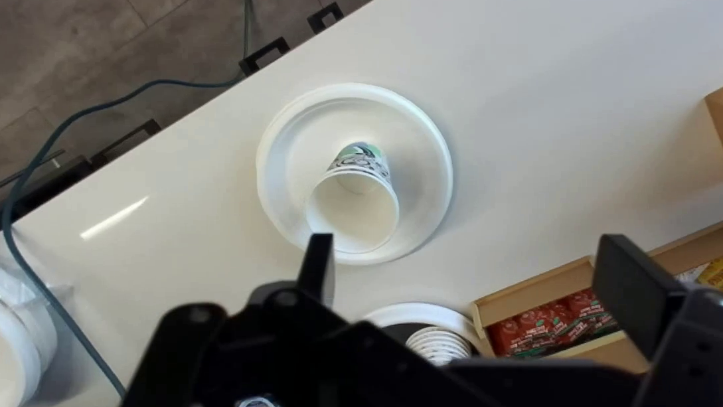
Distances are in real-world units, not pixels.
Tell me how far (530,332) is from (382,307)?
0.623 feet

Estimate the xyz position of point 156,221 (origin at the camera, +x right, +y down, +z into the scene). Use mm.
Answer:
(-260, 23, 623)

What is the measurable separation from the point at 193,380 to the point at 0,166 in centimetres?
187.4

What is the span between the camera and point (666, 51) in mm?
485

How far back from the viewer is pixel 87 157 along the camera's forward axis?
152.5 centimetres

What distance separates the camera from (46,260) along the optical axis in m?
0.66

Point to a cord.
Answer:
[63, 311]

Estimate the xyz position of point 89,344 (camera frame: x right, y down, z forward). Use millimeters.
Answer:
(-386, 201, 703)

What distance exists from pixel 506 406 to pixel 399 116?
463 millimetres

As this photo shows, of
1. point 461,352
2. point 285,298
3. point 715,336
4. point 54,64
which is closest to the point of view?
point 715,336

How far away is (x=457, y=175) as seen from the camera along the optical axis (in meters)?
0.56

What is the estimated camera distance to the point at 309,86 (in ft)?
1.75

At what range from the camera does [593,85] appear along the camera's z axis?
1.660 feet

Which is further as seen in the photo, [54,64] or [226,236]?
[54,64]

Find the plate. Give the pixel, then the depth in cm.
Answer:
(423, 164), 55.4 cm

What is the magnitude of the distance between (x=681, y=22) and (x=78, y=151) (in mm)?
1578

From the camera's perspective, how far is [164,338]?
10.2 cm

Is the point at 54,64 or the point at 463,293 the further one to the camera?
the point at 54,64

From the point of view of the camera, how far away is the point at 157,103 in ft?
4.73
